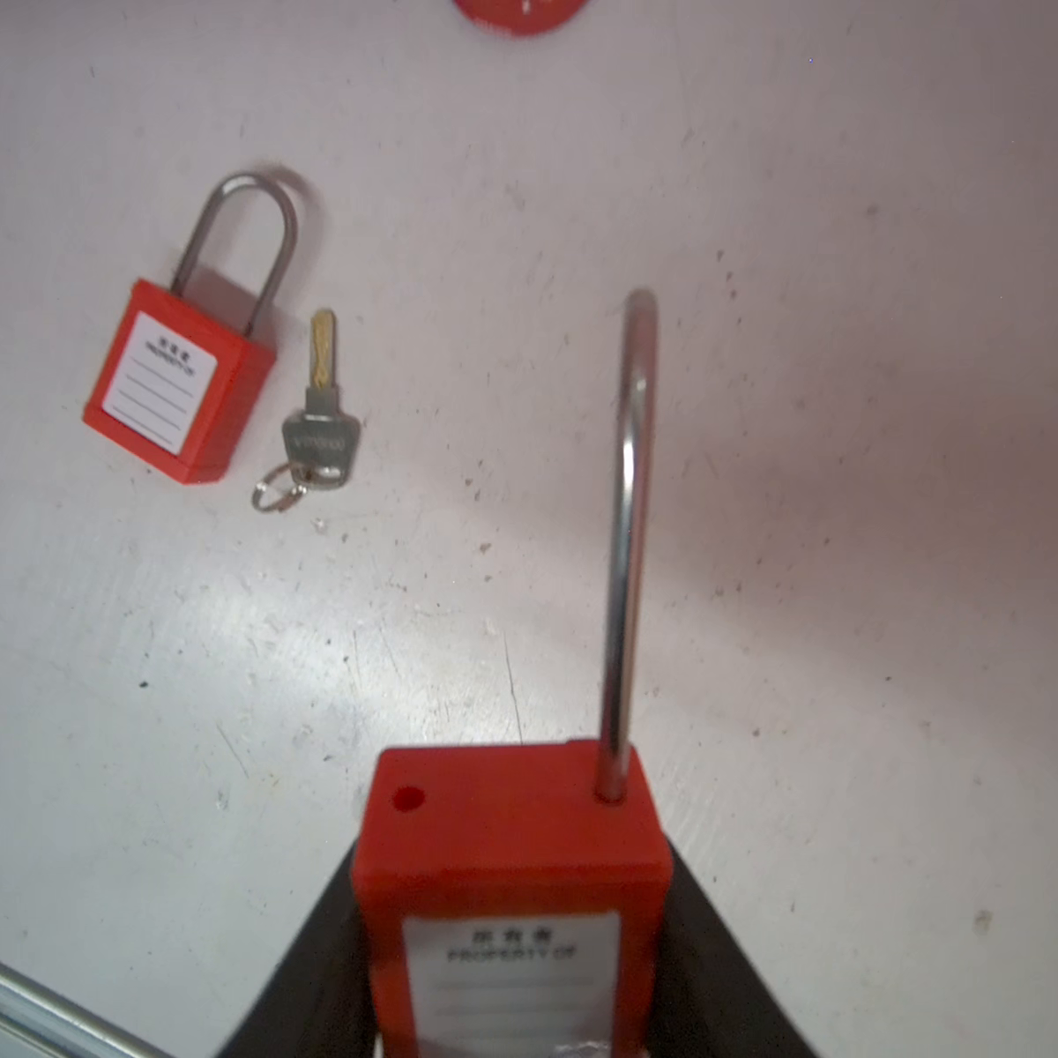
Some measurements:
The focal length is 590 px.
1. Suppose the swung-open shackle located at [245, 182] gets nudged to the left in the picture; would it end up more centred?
no
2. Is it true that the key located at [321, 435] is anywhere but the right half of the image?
yes
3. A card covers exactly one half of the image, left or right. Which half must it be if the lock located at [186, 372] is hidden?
left
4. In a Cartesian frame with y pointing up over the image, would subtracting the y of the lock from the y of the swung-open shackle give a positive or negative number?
positive
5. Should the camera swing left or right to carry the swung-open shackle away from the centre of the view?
right
